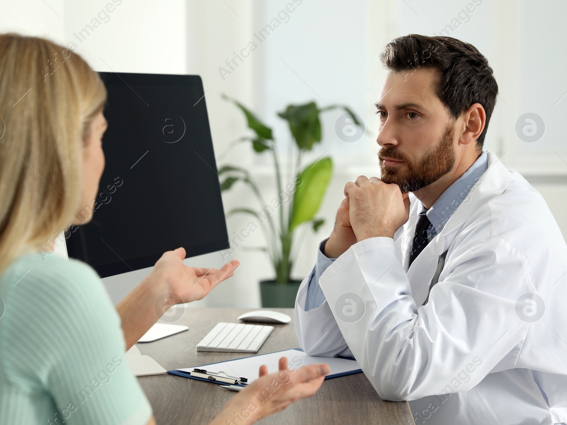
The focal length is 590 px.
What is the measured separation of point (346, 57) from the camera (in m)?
3.85

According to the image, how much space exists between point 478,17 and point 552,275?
119 inches

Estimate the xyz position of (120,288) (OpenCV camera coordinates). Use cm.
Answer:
(-62, 29, 223)

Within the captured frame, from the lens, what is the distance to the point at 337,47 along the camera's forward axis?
12.6 feet

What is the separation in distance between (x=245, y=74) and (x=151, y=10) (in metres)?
0.77

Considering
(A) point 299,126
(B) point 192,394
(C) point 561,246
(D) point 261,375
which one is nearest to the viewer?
(D) point 261,375

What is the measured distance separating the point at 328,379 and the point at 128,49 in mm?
2392

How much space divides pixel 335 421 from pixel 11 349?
0.52m

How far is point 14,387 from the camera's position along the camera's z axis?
0.57m

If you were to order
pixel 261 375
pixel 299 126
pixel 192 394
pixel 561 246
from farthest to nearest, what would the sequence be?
pixel 299 126, pixel 561 246, pixel 192 394, pixel 261 375

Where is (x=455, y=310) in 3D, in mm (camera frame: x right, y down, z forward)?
(306, 176, 1058)

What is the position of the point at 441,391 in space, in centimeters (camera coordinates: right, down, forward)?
(28, 32, 104)

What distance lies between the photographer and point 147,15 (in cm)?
326

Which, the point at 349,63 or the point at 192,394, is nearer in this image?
the point at 192,394

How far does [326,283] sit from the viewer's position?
118 cm

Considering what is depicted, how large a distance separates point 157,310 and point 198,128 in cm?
52

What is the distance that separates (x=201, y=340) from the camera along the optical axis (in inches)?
53.6

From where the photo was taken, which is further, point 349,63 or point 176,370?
point 349,63

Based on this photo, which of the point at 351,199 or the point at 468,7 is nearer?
the point at 351,199

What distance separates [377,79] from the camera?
12.5ft

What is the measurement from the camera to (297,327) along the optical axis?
4.29ft

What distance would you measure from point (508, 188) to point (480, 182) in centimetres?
6

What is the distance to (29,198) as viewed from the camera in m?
0.62
